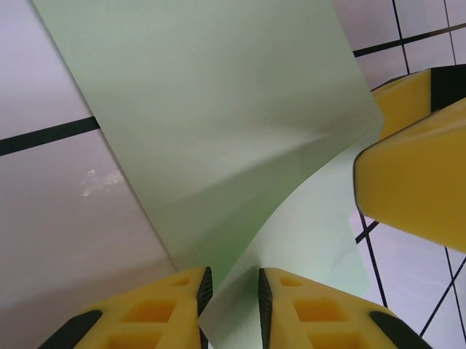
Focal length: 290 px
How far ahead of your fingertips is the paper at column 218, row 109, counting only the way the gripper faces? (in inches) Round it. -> The forward distance from the fingertips along the gripper's axis to the paper at column 218, row 109 is 2 inches.
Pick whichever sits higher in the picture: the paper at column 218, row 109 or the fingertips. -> The paper at column 218, row 109 is higher in the picture.
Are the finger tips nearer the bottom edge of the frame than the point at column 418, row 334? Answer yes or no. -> No.
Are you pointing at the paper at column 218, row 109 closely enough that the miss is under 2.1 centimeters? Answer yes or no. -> No.
